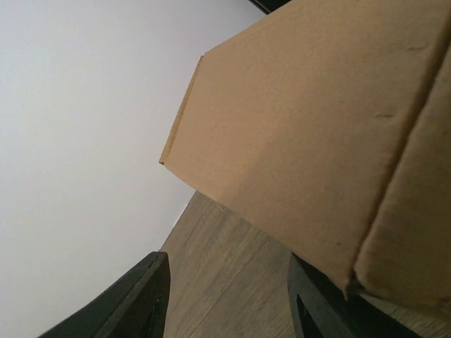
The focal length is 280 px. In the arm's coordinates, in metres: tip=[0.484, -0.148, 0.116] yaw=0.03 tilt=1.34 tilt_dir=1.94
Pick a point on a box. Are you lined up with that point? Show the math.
Box: pixel (312, 126)
Going straight down, the gripper lands at: (389, 313)
Offset right in the picture ≈ 0.048 m (measured parallel to the ground, though from here the point appears left of the landing spot)
Offset up in the picture ≈ 0.027 m
Picture right, in the arm's axes = (cos(yaw), sin(yaw)) = (cos(0.03), sin(0.03)) = (1.000, 0.030)
Picture up, in the arm's axes = (-sin(yaw), cos(yaw)) = (-0.030, 1.000)
Move = offset right * picture right + offset up * picture up = 0.048 * (1.000, 0.030) + 0.027 * (-0.030, 1.000) = (0.047, 0.028) m
New position = tip + move = (0.484, -0.148) + (0.047, 0.028) = (0.531, -0.120) m
Distance to move = sqrt(0.047^2 + 0.028^2) = 0.055 m
Lined up (within 0.02 m)? 0.055 >= 0.02, so no
